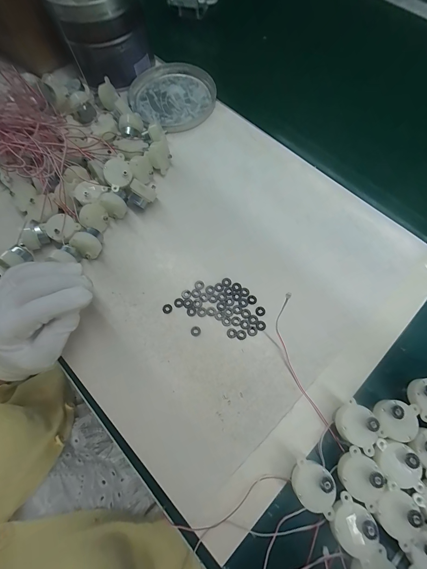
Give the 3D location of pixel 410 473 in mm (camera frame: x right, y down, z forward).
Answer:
(160, 153, 208)

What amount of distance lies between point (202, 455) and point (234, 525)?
0.06 metres

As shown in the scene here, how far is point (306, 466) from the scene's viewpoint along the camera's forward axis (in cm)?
21.2

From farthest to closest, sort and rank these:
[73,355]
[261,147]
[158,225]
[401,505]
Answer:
[261,147]
[158,225]
[73,355]
[401,505]

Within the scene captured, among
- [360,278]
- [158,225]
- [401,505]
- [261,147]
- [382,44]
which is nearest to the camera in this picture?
[401,505]

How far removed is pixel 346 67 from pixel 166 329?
0.69 m

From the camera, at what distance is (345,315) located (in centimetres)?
28.1

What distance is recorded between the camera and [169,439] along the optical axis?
236 mm

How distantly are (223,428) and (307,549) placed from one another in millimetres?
110

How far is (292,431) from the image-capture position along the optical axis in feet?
0.79

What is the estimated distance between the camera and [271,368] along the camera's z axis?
0.26m

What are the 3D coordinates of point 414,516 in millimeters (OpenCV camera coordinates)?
(153, 176, 194)

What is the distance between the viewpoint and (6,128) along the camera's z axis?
295 mm

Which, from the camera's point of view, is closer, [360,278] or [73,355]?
[73,355]

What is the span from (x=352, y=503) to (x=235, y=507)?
3.72 inches

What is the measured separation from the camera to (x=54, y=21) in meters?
0.33

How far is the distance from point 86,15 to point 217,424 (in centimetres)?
50.3

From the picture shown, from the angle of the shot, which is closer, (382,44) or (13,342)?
(13,342)

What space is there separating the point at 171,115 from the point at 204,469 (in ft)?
1.47

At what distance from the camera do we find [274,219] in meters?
0.32

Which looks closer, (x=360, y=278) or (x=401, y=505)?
(x=401, y=505)

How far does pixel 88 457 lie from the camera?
0.27 meters

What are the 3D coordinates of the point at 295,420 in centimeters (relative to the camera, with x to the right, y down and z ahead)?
(7.8, 12.9, 24.3)
